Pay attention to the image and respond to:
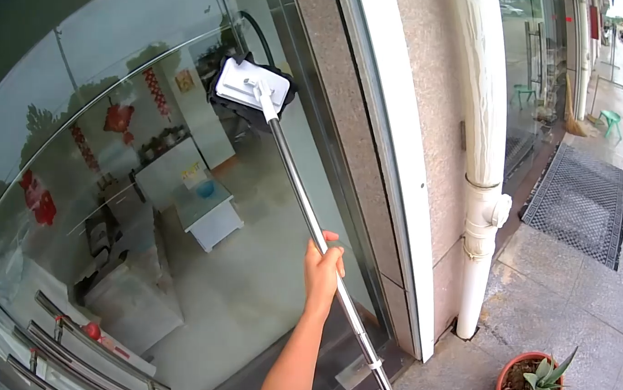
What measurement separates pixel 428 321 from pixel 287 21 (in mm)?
1109

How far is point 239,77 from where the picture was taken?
1.722ft

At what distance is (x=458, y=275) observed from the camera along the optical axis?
1049mm

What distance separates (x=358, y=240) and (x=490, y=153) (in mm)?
529

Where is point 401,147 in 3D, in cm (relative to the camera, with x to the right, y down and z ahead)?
(17.6, -9.5, 53.2)

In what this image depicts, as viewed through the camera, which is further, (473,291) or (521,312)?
(521,312)

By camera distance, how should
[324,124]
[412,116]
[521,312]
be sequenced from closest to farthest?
1. [412,116]
2. [324,124]
3. [521,312]

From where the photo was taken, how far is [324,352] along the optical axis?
1458 mm

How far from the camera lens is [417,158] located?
0.568 m

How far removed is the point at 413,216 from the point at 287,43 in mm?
519

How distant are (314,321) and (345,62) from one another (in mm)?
456

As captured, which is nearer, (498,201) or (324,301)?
(324,301)

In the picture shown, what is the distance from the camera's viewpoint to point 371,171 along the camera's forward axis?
637 millimetres

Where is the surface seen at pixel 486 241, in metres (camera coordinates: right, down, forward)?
(0.573, 0.148, 0.787)

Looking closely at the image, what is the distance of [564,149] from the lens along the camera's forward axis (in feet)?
6.345

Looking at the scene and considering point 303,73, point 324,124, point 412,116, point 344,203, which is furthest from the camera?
point 344,203

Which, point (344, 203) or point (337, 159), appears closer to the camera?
point (337, 159)

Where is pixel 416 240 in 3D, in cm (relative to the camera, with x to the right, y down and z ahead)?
(26.7, 11.7, 67.9)

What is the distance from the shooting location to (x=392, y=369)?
1.221m

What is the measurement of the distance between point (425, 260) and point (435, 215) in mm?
136

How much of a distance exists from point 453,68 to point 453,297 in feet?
3.317

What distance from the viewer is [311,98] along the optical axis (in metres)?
0.677

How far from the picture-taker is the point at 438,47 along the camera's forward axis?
546 mm
